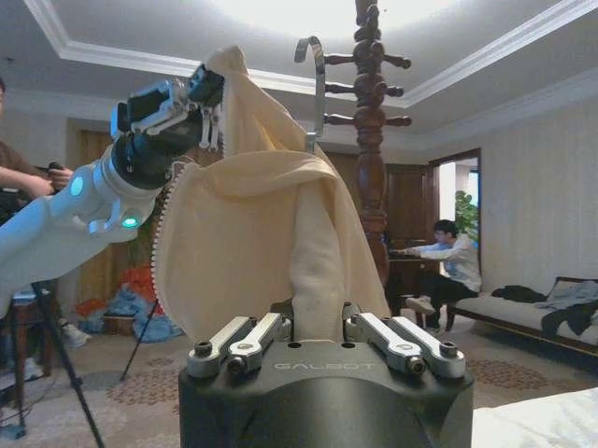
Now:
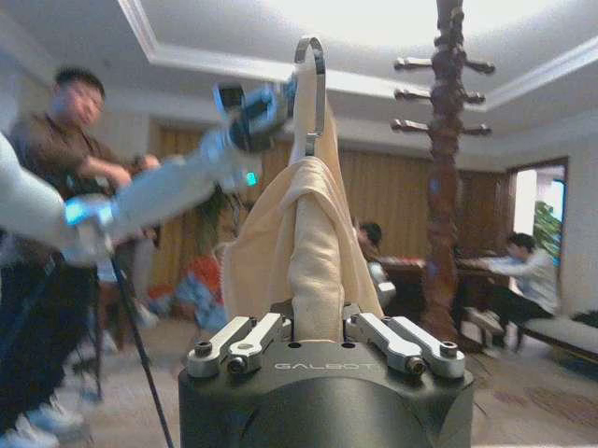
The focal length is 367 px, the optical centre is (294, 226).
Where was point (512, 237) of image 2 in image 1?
[438, 224]
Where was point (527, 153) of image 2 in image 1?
[446, 146]
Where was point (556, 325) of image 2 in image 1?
[481, 302]
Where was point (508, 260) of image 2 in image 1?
[436, 246]
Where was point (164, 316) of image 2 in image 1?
[97, 333]
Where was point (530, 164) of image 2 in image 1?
[449, 157]
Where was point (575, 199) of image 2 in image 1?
[488, 187]
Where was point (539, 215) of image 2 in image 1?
[460, 203]
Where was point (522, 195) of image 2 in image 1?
[444, 185]
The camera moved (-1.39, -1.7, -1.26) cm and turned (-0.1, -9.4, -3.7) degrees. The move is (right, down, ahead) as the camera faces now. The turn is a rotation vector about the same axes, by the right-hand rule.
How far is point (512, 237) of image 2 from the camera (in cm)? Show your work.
In image 1: (438, 224)
Lens distortion: small
Corrected for the turn = (438, 224) rotated by (0.1, 9.4, 3.7) degrees = (513, 235)
Shift in y = 235 − 237 = -2 px, too small to triangulate
Depth ≈ 350.9 cm
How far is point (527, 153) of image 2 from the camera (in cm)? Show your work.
In image 1: (446, 146)
Lens distortion: small
Corrected for the turn = (446, 146) rotated by (0.1, 9.4, 3.7) degrees = (528, 151)
Shift in y = 151 − 153 = -2 px, too small to triangulate
Depth ≈ 461.6 cm
